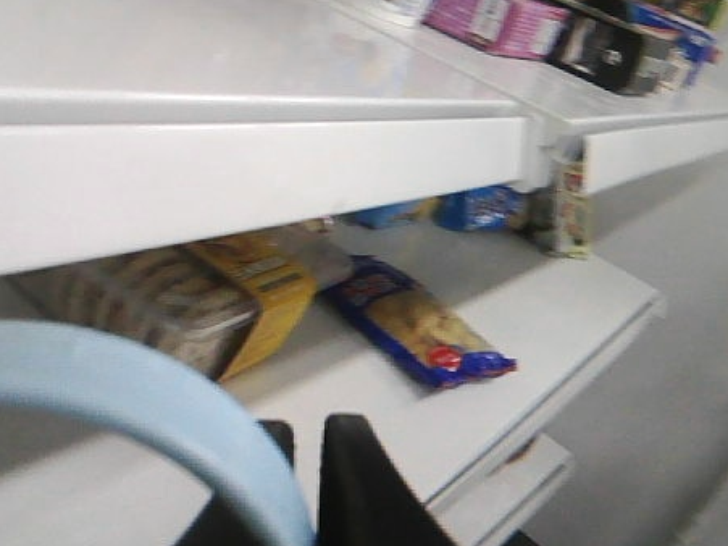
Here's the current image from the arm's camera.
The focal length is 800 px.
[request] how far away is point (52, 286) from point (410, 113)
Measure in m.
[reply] 0.359
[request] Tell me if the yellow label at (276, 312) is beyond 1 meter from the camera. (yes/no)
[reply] no
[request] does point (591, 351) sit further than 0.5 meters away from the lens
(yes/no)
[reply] yes
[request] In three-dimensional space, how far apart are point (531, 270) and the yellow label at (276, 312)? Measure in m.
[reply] 0.604
